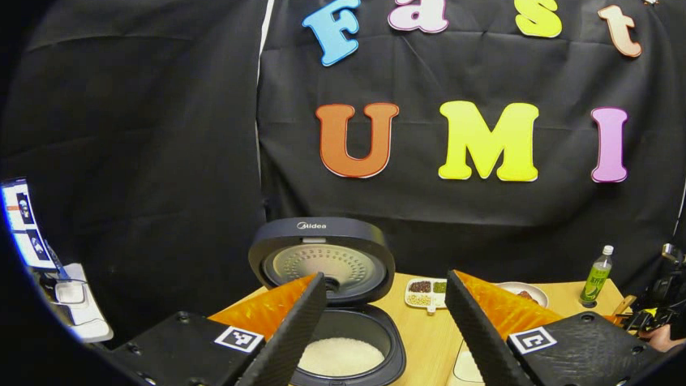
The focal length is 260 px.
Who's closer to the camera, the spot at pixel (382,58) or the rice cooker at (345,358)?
rice cooker at (345,358)
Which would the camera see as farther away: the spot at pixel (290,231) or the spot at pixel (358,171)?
spot at pixel (358,171)
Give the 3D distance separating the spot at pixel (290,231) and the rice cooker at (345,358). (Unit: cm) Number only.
32.7
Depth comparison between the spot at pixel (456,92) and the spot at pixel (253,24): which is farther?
spot at pixel (253,24)
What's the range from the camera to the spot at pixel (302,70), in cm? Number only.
96.5
